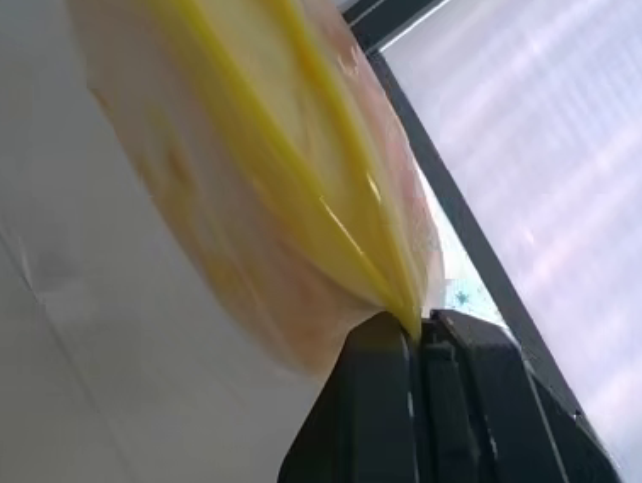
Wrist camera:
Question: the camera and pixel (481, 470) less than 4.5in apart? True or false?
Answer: true

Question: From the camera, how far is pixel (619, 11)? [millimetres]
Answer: 791

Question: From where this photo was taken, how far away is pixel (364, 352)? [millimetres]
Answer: 75

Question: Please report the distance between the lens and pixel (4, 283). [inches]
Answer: 11.6

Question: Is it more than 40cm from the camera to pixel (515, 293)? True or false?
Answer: true

